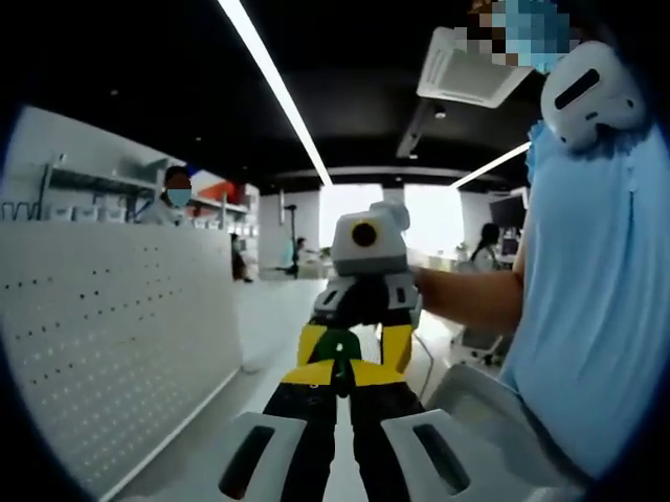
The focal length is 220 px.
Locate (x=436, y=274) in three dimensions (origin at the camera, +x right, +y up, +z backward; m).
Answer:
(0.140, -0.027, -0.298)

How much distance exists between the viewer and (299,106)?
2.475m

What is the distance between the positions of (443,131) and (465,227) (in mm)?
2823

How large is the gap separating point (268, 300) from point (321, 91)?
246.7 cm

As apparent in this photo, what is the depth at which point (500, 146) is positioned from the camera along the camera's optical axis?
2.977 metres

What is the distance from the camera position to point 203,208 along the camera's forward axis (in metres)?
3.227

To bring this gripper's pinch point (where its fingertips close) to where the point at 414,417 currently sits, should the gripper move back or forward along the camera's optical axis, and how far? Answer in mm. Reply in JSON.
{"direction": "back", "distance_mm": 72}

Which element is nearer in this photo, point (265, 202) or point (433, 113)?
point (433, 113)

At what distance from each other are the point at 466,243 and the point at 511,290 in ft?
17.923

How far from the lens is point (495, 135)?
2.645 m

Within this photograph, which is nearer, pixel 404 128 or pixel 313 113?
pixel 313 113

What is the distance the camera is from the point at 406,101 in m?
2.333

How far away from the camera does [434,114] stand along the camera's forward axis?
234.9 cm

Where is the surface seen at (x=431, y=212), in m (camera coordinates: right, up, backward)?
(2.288, 1.056, -5.039)

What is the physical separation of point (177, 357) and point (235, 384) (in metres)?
0.192

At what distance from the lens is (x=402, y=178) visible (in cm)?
517.2

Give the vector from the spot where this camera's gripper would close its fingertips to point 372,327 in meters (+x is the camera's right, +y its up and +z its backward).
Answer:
(0.132, -0.224, -0.687)

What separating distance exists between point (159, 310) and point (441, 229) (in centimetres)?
553.4

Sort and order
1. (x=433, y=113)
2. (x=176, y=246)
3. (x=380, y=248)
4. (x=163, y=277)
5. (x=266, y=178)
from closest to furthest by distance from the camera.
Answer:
(x=380, y=248) → (x=163, y=277) → (x=176, y=246) → (x=433, y=113) → (x=266, y=178)

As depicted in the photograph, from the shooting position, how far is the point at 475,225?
4932 mm

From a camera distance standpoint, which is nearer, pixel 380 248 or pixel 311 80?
pixel 380 248

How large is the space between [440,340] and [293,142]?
3680mm

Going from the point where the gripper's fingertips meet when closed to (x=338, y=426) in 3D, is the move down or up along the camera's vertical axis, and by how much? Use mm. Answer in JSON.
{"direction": "down", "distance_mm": 260}

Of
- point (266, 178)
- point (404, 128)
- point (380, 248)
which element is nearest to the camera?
point (380, 248)

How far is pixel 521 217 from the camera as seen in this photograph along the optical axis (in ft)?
5.925

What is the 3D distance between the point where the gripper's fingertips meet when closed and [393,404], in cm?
6.5

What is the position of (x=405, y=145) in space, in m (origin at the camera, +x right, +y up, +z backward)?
(1.243, 2.033, -3.617)
